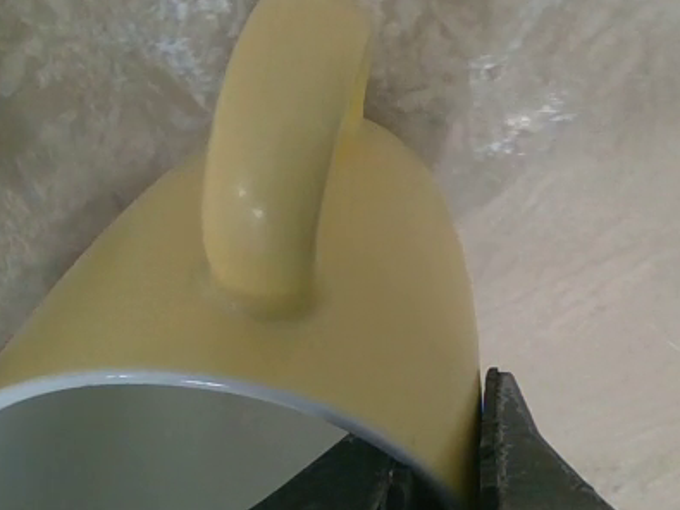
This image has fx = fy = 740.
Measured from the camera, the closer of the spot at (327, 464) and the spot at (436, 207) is the spot at (327, 464).
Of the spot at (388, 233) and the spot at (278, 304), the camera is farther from the spot at (388, 233).
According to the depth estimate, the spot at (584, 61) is 17.5 cm from the camera.
